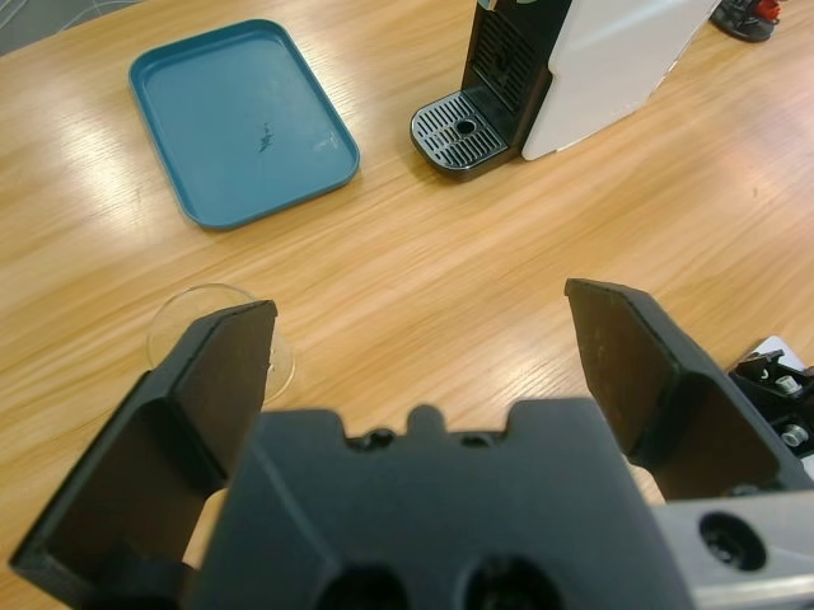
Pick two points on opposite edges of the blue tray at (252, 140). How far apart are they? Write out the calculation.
True size ~ 17.3 cm
Edge pixels: (159, 152), (321, 88)
Size in pixels = sqrt((321 - 159)**2 + (152 - 88)**2) = 174 px
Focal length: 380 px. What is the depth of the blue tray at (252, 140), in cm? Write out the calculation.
Distance = focal length * true size / size in pixels = 380 * 17.3 / 174 = 37.8 cm
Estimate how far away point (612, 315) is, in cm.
9.6
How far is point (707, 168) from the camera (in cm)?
41.4
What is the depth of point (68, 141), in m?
0.360
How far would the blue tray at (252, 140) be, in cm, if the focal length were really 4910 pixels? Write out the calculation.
Distance = focal length * true size / size in pixels = 4910 * 17.3 / 174 = 488.2 cm
